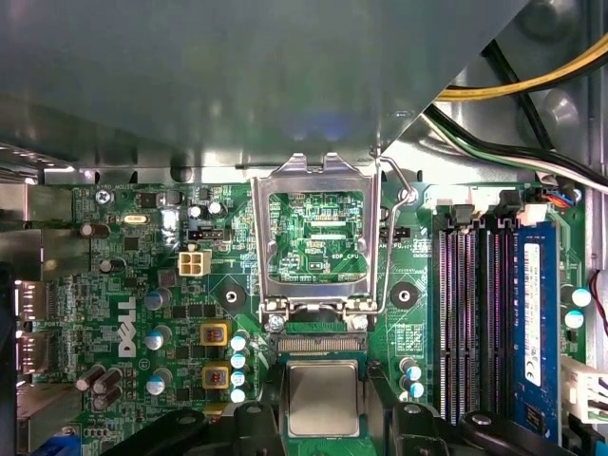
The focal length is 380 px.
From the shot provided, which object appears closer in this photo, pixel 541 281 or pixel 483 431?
pixel 483 431

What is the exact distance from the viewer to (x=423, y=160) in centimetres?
17.3

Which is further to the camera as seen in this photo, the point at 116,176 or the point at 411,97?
the point at 116,176

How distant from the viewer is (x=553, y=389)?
13.2cm

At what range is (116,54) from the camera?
0.209 ft

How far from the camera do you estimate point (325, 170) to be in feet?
0.453

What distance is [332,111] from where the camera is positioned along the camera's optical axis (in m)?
0.095

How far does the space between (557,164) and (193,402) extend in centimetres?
18.7

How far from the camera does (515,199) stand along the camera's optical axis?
0.145 meters

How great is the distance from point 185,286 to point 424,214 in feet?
0.357

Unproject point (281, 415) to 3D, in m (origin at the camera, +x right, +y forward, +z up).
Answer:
(-0.008, 0.129, -0.063)

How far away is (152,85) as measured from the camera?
0.077 meters

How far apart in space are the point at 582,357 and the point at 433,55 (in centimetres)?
16.4

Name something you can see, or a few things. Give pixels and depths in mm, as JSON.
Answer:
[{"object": "cpu", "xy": [324, 399], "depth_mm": 156}, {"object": "raised load plate", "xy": [262, 237], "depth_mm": 156}, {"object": "motherboard", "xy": [123, 266], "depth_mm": 163}]

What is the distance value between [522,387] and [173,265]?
0.154 meters

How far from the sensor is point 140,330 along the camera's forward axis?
0.538 feet

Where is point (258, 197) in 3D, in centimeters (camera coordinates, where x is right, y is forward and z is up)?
(-1.8, 14.7, 1.4)

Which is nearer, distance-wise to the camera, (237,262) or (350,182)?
(350,182)
